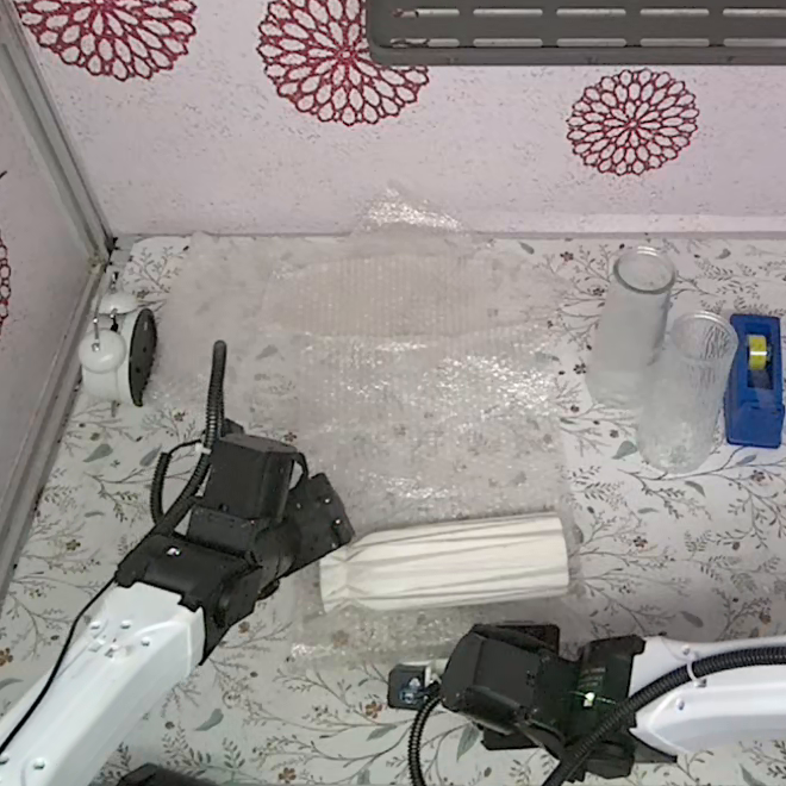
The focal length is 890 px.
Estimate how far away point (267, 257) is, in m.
1.21
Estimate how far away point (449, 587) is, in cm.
85.3
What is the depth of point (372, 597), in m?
0.86
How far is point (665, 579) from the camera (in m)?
0.93
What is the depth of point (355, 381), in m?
1.05
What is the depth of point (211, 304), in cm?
116.5
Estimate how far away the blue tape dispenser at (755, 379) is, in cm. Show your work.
True size ≈ 15.2 cm
Endpoints: (755, 314), (755, 444)
Size in pixels = 444 - 314 = 130 px
Distance from the camera = focal length * true size / size in pixels = 890 * 15.2 / 130 = 104.1 cm
